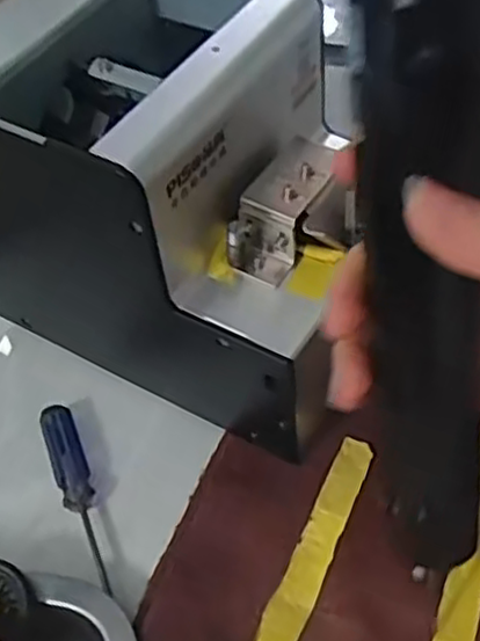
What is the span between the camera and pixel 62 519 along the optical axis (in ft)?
1.147

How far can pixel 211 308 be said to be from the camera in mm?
315

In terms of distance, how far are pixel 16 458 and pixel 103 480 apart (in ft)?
0.143

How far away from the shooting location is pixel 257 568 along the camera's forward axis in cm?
32.6

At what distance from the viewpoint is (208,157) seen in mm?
300

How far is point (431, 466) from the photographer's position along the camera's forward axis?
27.1 cm

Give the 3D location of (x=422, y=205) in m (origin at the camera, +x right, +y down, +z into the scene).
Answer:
(0.047, -0.029, 0.208)

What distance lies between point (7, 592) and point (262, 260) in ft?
0.548

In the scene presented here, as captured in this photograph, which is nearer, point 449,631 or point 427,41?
point 427,41

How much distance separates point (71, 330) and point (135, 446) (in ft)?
0.218

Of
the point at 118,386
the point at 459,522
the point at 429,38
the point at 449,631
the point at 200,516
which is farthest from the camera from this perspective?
the point at 118,386

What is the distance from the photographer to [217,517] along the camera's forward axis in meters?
0.339

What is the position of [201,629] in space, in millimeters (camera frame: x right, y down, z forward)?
(-15, 122, 309)

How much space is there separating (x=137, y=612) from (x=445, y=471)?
141 millimetres

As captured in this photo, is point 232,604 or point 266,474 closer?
point 232,604

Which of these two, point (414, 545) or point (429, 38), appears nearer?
point (429, 38)

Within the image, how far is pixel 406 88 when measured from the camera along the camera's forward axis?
0.211m

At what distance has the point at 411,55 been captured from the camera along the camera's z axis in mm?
205

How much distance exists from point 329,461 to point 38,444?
0.137 m

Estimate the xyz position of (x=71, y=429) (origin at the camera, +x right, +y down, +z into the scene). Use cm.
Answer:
(-7.8, 5.1, 37.0)

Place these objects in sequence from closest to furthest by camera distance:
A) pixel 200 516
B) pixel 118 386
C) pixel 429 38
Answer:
1. pixel 429 38
2. pixel 200 516
3. pixel 118 386

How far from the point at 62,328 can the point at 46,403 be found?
0.038 m

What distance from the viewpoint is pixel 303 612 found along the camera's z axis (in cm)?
31.3
